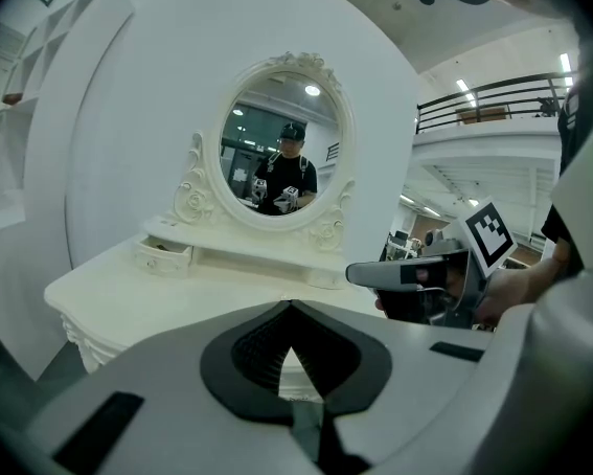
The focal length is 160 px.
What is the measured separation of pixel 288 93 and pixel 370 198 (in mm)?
556

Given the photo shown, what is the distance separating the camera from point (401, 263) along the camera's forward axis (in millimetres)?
148

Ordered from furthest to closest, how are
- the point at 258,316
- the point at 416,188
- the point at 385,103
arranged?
the point at 416,188 → the point at 385,103 → the point at 258,316

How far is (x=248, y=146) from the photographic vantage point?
1.637 ft

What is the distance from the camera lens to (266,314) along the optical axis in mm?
88

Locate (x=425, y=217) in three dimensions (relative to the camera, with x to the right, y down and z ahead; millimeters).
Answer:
(4379, -630, 4567)

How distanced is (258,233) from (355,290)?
448mm

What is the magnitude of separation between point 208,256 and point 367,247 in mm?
710

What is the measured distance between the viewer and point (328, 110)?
51.7 cm

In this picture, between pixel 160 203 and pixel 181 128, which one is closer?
pixel 181 128

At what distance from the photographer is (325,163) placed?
0.587 m

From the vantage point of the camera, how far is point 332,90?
1.513 ft

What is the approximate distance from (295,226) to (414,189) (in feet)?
15.818

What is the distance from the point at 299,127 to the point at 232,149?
0.265 meters

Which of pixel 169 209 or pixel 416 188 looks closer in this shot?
pixel 169 209

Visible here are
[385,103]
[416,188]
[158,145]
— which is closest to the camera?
[158,145]

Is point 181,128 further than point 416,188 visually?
No

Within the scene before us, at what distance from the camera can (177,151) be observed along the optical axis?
0.422 meters

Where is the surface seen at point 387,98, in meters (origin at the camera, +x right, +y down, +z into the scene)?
(0.450, -0.653, 0.544)

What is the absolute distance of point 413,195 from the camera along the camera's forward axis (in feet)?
12.973

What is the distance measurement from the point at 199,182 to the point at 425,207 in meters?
5.793

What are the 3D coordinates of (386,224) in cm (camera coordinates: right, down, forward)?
(46.8, -6.3, 76.6)

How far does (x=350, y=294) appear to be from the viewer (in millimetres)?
583
